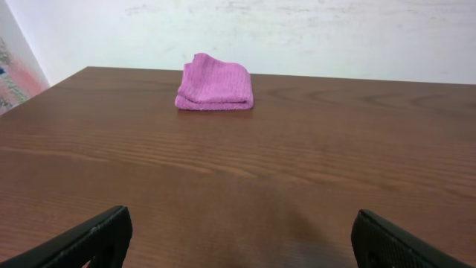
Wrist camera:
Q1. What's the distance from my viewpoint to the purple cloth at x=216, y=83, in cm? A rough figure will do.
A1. 49 cm

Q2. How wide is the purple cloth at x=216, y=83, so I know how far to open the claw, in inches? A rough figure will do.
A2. 5 in

